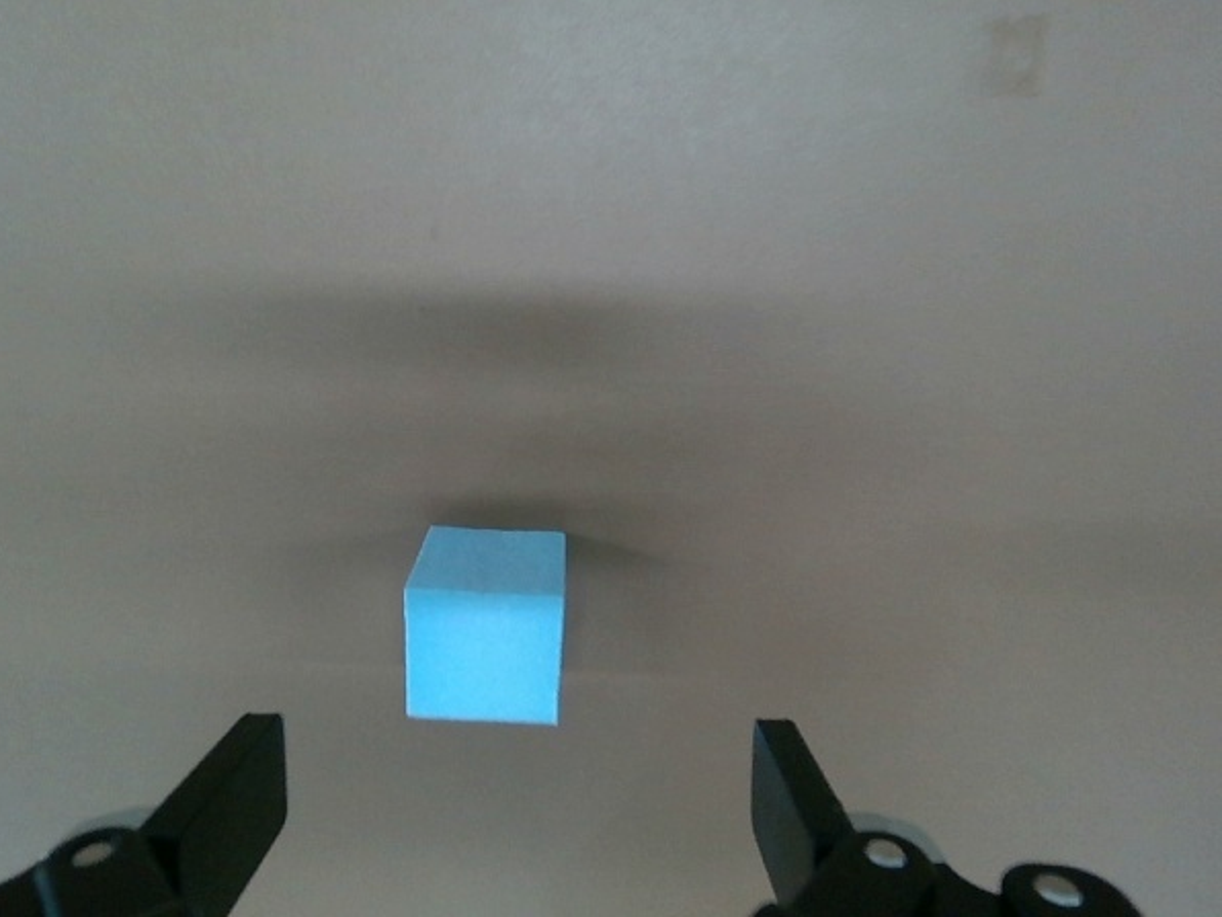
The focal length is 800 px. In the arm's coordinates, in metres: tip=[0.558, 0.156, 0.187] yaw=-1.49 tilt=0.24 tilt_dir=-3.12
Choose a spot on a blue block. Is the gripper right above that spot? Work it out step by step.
Blue block: at (489, 626)
Where the gripper would land: (552, 438)
Error right in the image ≈ -0.023 m
Error up in the image ≈ -0.052 m
Image right, in the arm's axes = (cos(yaw), sin(yaw)) = (cos(-1.49), sin(-1.49)) = (0.081, -0.997)
Image up, in the arm's axes = (-sin(yaw), cos(yaw)) = (0.997, 0.081)
Move = error right * image right + error up * image up = -0.023 * (0.081, -0.997) + (-0.052) * (0.997, 0.081) = (-0.054, 0.019) m
Goal = tip + move = (0.558, 0.156) + (-0.054, 0.019) = (0.504, 0.175) m
Length of the move = sqrt((-0.054)^2 + 0.019^2) = 0.057 m
Lined up (within 0.02 m)? 0.057 >= 0.02, so no
